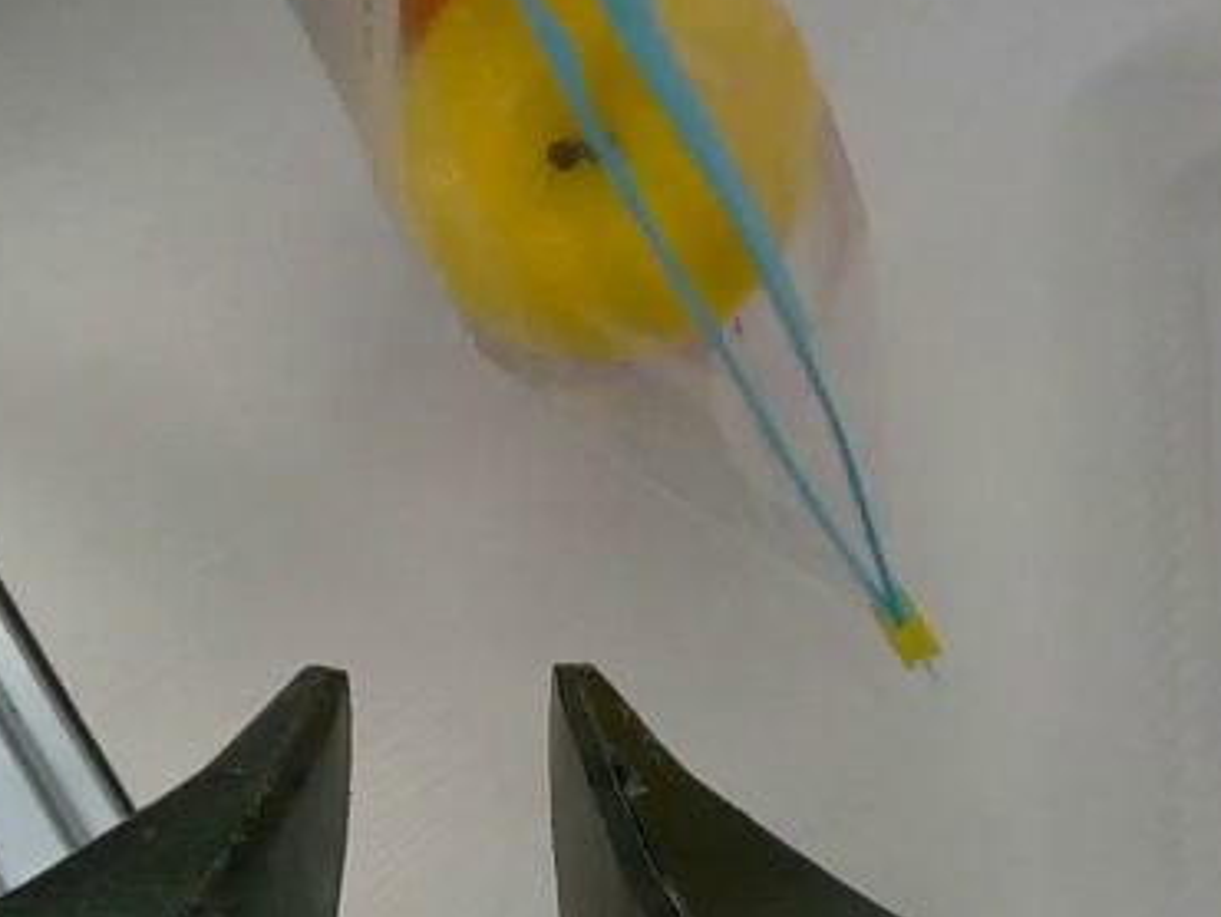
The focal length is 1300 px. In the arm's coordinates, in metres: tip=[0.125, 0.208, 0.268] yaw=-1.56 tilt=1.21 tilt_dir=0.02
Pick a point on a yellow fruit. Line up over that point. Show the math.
Yellow fruit: at (519, 219)
Where the gripper would land: (462, 864)
Error right in the picture ≈ 0.011 m
Error up in the picture ≈ 0.085 m
Picture right, in the arm's axes = (cos(yaw), sin(yaw)) = (cos(-1.56), sin(-1.56)) = (0.011, -1.000)
Picture up, in the arm's axes = (-sin(yaw), cos(yaw)) = (1.000, 0.011)
Move = error right * picture right + error up * picture up = 0.011 * (0.011, -1.000) + 0.085 * (1.000, 0.011) = (0.085, -0.010) m
Goal = tip + move = (0.125, 0.208) + (0.085, -0.010) = (0.210, 0.198) m
Length of the move = sqrt(0.085^2 + (-0.010)^2) = 0.086 m
Lined up already (within 0.02 m)? 0.086 >= 0.02, so no
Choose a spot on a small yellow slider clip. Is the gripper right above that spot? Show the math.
Small yellow slider clip: at (909, 631)
Where the gripper would land: (462, 864)
Error right in the picture ≈ 0.144 m
Error up in the picture ≈ 0.072 m
Picture right, in the arm's axes = (cos(yaw), sin(yaw)) = (cos(-1.56), sin(-1.56)) = (0.011, -1.000)
Picture up, in the arm's axes = (-sin(yaw), cos(yaw)) = (1.000, 0.011)
Move = error right * picture right + error up * picture up = 0.144 * (0.011, -1.000) + 0.072 * (1.000, 0.011) = (0.074, -0.143) m
Goal = tip + move = (0.125, 0.208) + (0.074, -0.143) = (0.199, 0.065) m
Length of the move = sqrt(0.074^2 + (-0.143)^2) = 0.161 m
Lined up (within 0.02 m)? 0.161 >= 0.02, so no
